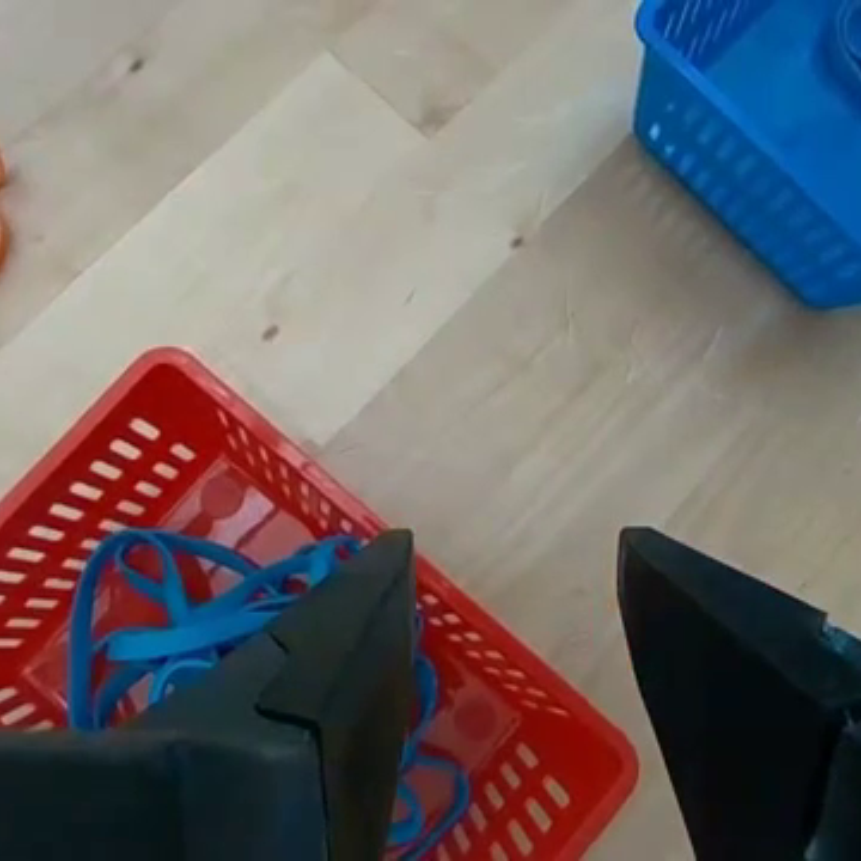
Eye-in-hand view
For the TCP to reach the red basket @ 29,596, what translation is needed in the TCP frame? Answer: Left 121 millimeters, then down 55 millimeters, then forward 82 millimeters
